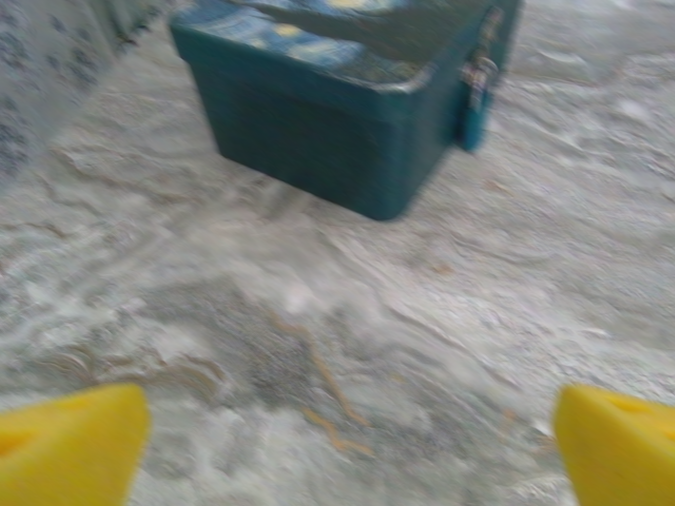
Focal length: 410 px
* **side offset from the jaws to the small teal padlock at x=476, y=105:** right by 68 mm
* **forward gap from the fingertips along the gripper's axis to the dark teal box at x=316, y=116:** 113 mm
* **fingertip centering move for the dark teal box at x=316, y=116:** left by 11 mm; up by 47 mm
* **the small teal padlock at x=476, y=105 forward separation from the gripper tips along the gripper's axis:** 155 mm
